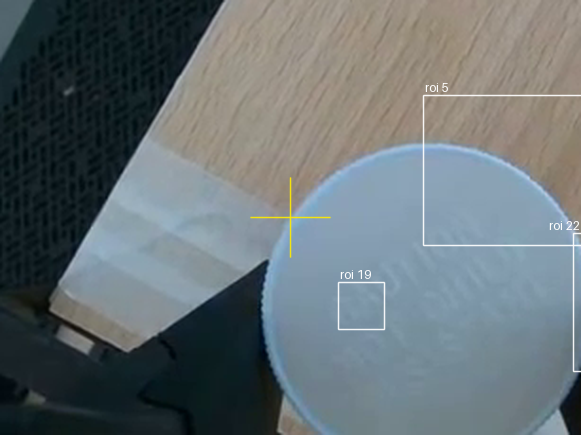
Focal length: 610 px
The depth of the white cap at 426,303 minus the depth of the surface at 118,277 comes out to -0.079m.
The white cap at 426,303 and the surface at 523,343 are 0.014m apart.
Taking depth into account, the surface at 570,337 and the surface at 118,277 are 0.113m apart.
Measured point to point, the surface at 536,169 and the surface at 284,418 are 0.089m apart.
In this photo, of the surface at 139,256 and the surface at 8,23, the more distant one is the surface at 8,23.
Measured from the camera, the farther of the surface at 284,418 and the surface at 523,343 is the surface at 284,418.
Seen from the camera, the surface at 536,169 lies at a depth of 0.149m.
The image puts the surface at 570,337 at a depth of 0.079m.
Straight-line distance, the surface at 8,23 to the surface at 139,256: 1.219m.
